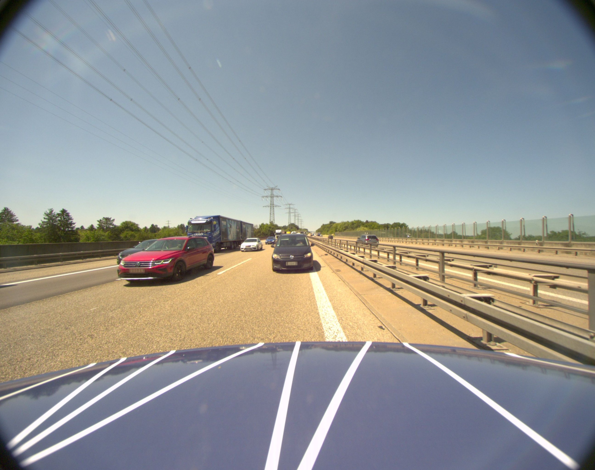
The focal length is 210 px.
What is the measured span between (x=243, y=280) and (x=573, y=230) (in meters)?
28.5

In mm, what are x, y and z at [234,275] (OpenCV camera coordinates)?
(-2764, 1646, 9028)

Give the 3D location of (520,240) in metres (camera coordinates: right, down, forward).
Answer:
(23.95, 0.38, 22.60)

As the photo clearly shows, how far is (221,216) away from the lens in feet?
73.9

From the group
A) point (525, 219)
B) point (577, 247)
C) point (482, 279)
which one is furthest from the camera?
point (525, 219)

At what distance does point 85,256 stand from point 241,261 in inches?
460

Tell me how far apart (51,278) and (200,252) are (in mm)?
7138

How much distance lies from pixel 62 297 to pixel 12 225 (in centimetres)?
12639

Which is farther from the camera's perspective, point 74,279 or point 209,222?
point 209,222

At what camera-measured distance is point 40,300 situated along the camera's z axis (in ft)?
19.7

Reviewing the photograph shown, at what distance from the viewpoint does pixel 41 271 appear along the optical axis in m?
11.9

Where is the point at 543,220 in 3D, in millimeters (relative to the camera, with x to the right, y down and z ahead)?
(23973, -1669, 20455)

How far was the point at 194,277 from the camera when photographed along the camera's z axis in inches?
347

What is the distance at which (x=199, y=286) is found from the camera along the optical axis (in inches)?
282

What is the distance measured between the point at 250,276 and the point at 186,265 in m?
2.46

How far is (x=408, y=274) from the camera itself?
780cm

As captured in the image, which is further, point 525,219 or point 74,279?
point 525,219

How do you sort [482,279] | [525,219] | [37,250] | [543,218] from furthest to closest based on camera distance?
[525,219]
[543,218]
[37,250]
[482,279]

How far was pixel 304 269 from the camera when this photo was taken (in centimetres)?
833

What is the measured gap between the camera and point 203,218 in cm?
2048

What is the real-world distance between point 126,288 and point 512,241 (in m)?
34.0

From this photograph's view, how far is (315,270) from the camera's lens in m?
9.57

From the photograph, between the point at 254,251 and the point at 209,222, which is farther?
the point at 254,251
